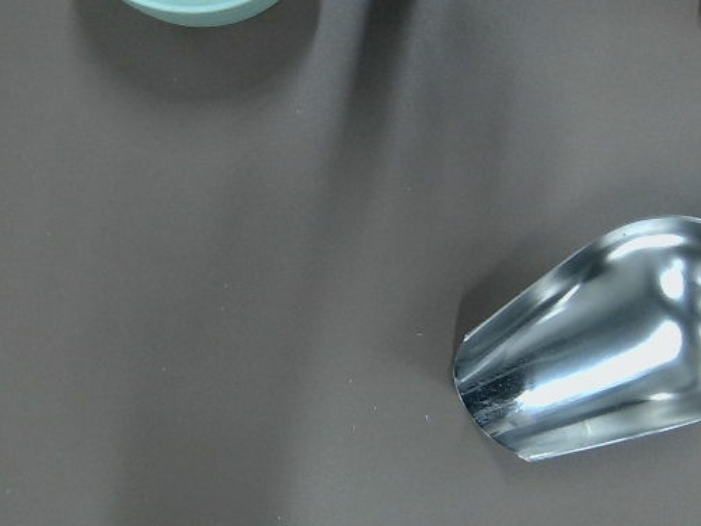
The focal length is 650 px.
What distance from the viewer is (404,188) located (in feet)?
1.134

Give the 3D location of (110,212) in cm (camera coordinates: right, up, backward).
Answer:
(-12.8, 2.7, -34.0)

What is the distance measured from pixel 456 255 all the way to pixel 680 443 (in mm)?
149

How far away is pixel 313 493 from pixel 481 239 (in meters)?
0.158

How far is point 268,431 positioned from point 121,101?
19.3cm

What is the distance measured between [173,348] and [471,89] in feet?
0.687

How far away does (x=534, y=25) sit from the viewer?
0.355 metres

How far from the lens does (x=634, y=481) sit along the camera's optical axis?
33.8cm

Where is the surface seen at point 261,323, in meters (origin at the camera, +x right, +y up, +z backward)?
(-0.047, -0.032, -0.338)

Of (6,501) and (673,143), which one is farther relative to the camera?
(673,143)

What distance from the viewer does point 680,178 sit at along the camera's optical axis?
1.151ft

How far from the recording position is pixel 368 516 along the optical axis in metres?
0.331

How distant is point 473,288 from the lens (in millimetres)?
343

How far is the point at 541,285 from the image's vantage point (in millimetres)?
315

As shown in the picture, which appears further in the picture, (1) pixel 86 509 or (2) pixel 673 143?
(2) pixel 673 143

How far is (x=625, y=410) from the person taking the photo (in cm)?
31.7

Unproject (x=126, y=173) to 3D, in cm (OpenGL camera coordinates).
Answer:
(-12.0, 4.8, -34.2)

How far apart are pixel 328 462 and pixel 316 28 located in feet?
0.754

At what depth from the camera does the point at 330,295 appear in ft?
1.115

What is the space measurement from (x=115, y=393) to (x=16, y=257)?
0.090 meters
